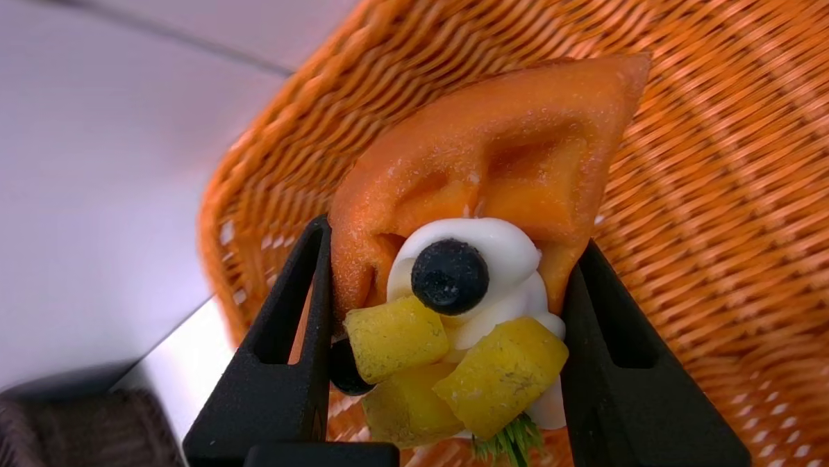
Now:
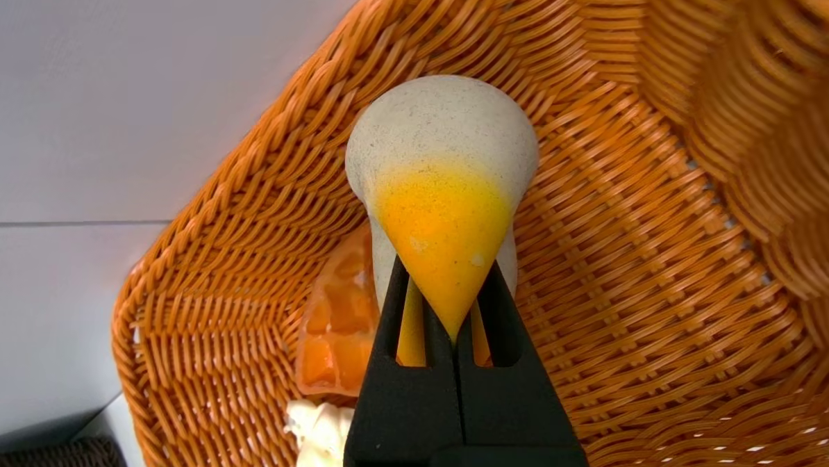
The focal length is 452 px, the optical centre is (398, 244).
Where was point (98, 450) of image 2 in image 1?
[137, 403]
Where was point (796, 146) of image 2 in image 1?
out of view
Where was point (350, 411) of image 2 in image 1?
hidden
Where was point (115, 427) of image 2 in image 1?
[156, 377]
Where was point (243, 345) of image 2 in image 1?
hidden
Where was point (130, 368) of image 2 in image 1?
[223, 269]
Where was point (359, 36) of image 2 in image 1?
out of view
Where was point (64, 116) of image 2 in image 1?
out of view
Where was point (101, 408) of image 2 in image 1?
[139, 359]
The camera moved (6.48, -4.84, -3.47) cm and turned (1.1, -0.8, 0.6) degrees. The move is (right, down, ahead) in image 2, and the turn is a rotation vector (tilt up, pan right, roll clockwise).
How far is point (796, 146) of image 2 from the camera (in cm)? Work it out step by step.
Match in image 1: out of view, so can't triangulate
Depth by eye ~ 10.8 cm
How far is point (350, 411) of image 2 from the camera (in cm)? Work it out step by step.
Match in image 1: hidden, so can't triangulate
Depth by eye ~ 22.5 cm
